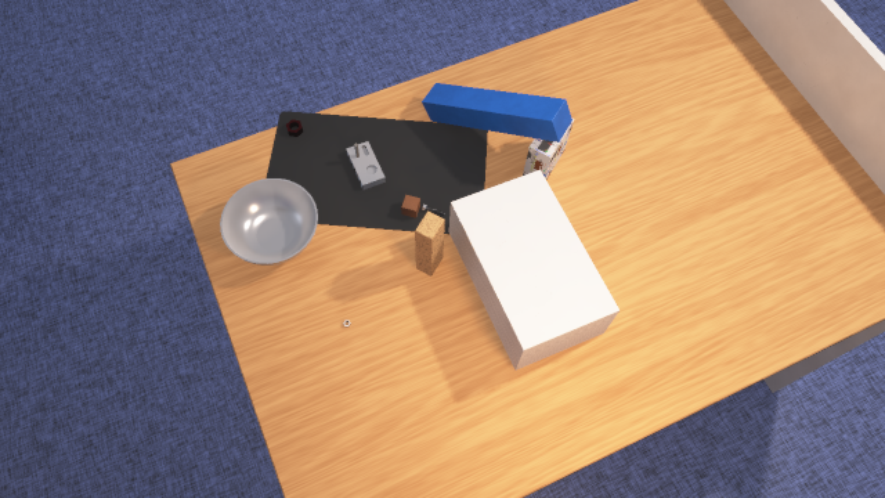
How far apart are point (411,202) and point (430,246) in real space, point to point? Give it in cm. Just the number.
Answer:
14.7
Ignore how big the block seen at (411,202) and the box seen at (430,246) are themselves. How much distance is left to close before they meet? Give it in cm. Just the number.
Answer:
6.1
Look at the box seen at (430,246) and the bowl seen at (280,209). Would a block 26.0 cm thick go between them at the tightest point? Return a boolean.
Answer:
false
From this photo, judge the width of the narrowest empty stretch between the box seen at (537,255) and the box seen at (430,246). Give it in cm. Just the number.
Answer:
2.7
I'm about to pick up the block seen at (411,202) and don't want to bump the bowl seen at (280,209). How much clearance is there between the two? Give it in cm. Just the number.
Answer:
13.5
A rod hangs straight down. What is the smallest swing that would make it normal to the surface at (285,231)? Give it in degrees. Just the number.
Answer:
0
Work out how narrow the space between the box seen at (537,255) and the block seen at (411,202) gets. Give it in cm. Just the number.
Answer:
5.9
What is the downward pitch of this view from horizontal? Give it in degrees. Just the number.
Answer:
64
